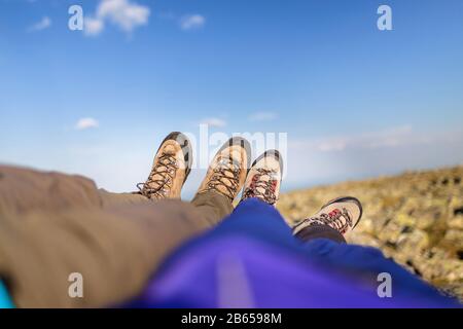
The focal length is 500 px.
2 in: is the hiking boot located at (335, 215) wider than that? yes
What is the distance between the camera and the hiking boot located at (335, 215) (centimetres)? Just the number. 131.5
